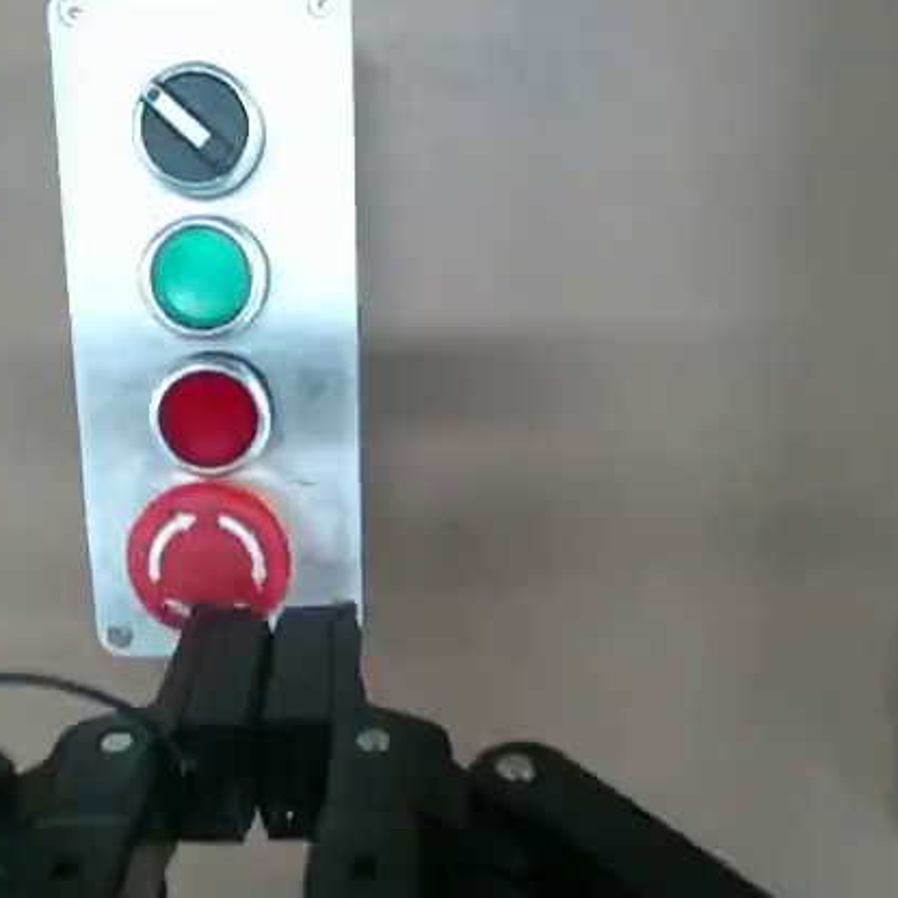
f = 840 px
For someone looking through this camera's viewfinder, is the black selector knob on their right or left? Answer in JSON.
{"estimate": "left"}

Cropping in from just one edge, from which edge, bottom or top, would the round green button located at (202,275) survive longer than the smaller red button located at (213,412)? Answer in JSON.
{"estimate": "bottom"}

